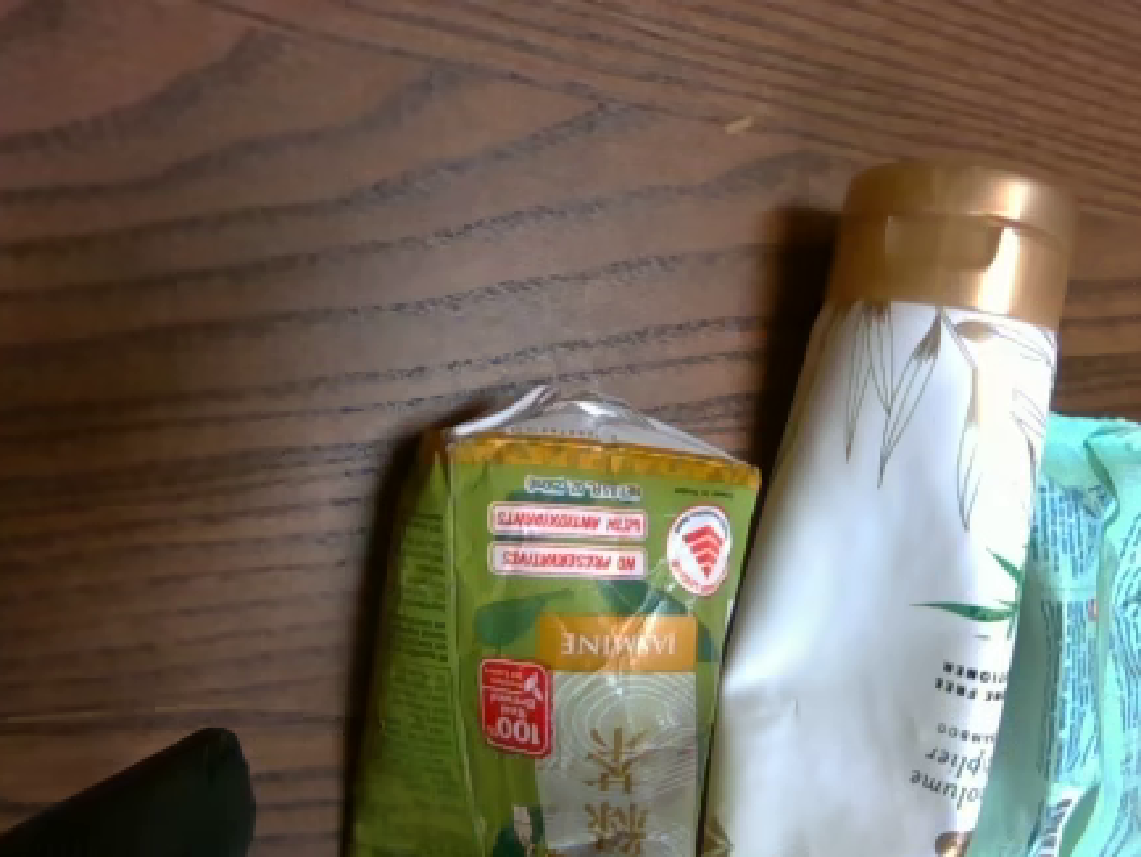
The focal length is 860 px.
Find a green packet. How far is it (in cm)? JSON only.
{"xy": [565, 713], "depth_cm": 13.3}
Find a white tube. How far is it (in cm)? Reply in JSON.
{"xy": [894, 581], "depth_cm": 16.2}
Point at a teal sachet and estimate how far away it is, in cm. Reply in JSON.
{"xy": [1118, 660], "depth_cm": 20.8}
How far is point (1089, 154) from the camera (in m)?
0.237
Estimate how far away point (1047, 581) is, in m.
0.191
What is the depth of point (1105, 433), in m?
0.205
